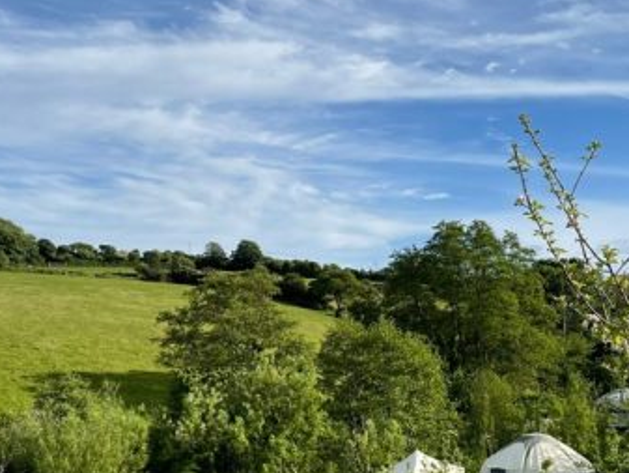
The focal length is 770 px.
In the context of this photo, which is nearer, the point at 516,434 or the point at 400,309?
the point at 516,434

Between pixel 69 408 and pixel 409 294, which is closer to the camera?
pixel 69 408

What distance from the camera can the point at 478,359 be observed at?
48.7 m

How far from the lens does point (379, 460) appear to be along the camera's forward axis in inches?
1435

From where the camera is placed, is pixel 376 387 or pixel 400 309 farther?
pixel 400 309

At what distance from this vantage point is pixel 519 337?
47.9 meters

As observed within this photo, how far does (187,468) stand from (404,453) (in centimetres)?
1065

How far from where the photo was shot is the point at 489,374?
43.0m

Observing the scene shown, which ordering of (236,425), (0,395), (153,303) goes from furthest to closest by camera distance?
(153,303)
(0,395)
(236,425)

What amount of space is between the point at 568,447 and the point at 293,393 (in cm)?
1354

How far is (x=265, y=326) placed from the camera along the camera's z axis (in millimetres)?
52360

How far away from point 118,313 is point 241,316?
73.5 ft

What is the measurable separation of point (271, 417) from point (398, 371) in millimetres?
7588

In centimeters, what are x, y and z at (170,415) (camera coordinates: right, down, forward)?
(-756, 963, 4075)

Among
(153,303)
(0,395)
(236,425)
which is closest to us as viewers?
(236,425)

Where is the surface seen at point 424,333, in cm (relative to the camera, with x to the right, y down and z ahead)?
(745, 663, 5096)

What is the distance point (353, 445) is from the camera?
36.3 meters

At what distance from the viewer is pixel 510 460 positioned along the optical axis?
34324 millimetres

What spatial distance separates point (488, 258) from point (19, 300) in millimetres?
42629

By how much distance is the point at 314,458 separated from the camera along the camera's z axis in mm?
37138

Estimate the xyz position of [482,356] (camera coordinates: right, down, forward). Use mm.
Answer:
(10926, 7823, 48769)

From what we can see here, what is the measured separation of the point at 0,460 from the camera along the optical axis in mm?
31867

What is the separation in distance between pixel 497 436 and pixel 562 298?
128 feet
